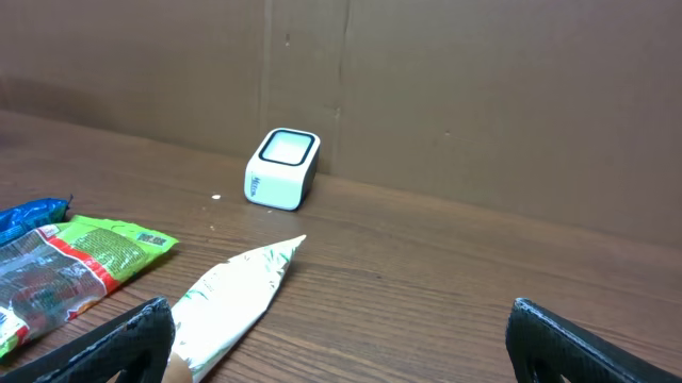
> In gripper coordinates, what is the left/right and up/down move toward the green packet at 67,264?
Left 0.251 meters; down 0.123 meters.
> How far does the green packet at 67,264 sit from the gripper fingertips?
0.335 meters.
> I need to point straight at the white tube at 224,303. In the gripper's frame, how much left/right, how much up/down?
Left 0.098 meters; down 0.139 meters.
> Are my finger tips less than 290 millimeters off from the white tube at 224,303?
Yes.
